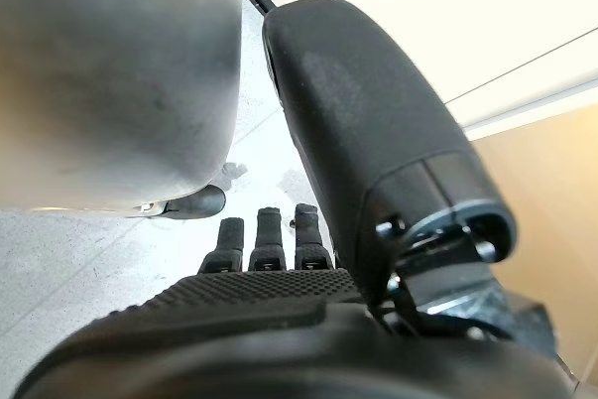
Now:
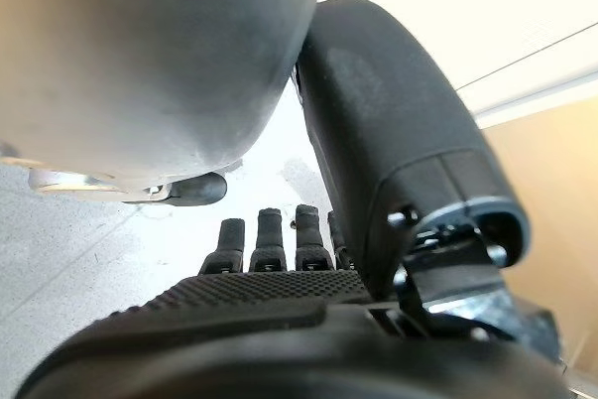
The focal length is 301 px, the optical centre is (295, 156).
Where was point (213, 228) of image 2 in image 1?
[213, 241]
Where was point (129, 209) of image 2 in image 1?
[128, 223]
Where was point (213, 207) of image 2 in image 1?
[213, 220]
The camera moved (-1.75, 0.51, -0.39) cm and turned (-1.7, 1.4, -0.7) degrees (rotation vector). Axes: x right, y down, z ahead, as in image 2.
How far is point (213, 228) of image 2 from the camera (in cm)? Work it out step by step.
Match in image 1: (213, 241)
Lens distortion: small
With the camera's turn undone = (213, 241) rotated by (1.7, -1.4, 0.7) degrees = (205, 231)
Parallax in x = 205 - 213 = -8 px, too small to triangulate
Estimated depth ≈ 65.5 cm
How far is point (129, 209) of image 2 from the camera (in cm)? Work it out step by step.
Match in image 1: (128, 223)
Lens distortion: small
With the camera's turn undone = (128, 223) rotated by (1.7, -1.4, 0.7) degrees = (119, 212)
Parallax in x = 119 - 129 = -10 px
Pixels from centre = 119 - 295 = -176 px
Depth = (focal length * move right - pixels from centre * move ahead) / parallax = (301 * (-1.75) - (-176) * (-0.39)) / (-10) = (-526.75 - 68.64) / (-10) = -595.39 / (-10) = 59.5 cm
